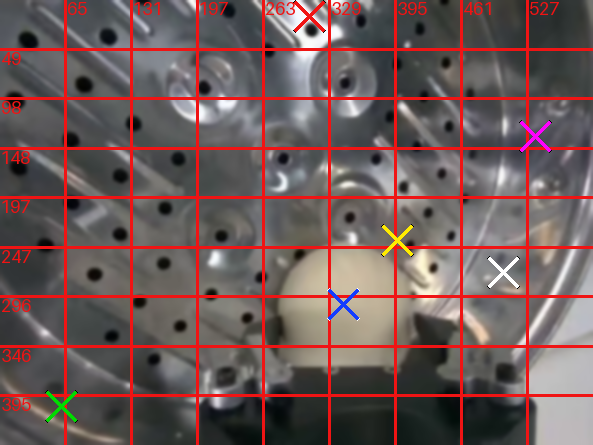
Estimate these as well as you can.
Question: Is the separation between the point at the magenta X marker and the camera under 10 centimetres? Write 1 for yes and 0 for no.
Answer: 0

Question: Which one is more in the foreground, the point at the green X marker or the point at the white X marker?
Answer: The point at the green X marker

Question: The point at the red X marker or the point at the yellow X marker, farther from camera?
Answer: The point at the yellow X marker

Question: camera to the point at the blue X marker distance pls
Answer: 22.6 centimetres

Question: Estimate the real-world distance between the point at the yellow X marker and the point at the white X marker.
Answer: 6.7 centimetres

